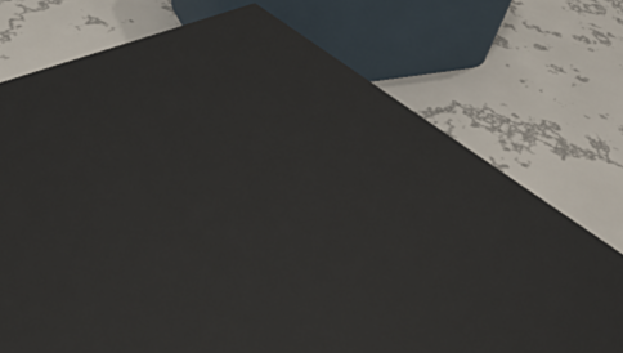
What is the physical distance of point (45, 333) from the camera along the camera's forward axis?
161 mm

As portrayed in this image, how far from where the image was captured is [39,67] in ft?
1.256

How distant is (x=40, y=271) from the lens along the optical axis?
0.574 ft

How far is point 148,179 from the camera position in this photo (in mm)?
211

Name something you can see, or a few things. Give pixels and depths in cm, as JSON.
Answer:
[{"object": "box", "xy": [268, 300], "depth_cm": 18.2}]

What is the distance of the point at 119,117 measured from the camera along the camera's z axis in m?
0.232

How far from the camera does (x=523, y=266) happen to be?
0.213 meters

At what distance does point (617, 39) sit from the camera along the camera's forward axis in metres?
0.570

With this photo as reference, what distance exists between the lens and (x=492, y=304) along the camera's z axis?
0.197 meters
